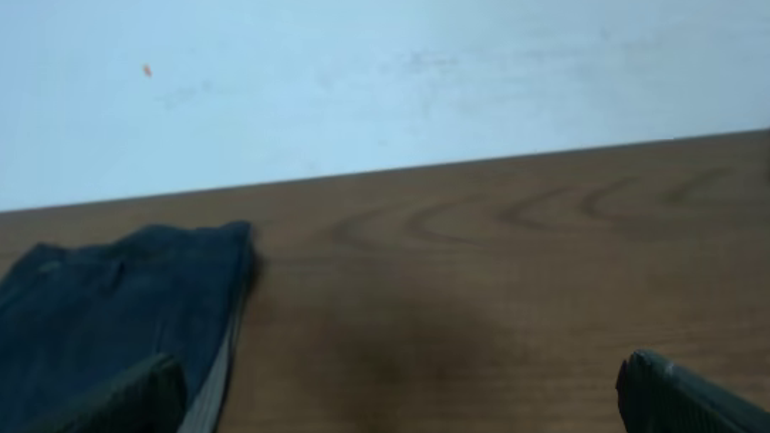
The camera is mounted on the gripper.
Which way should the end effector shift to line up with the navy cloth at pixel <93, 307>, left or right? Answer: left
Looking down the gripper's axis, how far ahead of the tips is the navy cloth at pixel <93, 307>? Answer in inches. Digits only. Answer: 10.0
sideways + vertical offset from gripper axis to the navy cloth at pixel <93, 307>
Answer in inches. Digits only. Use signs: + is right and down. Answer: [-10.8, 7.1]
